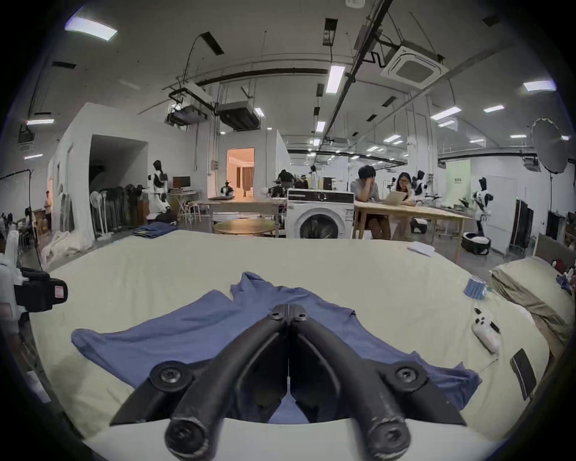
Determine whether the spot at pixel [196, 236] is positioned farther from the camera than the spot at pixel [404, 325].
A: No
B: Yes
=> B
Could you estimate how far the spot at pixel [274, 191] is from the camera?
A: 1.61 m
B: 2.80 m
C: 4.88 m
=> B
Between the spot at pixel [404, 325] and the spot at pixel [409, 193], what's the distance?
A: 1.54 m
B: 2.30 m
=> B
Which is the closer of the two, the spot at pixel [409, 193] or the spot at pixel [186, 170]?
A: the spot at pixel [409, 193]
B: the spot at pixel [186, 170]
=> A
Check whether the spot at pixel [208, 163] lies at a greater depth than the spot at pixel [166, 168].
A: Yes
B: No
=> A
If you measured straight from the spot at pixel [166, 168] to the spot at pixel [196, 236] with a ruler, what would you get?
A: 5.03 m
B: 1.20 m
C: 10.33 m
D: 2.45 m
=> A
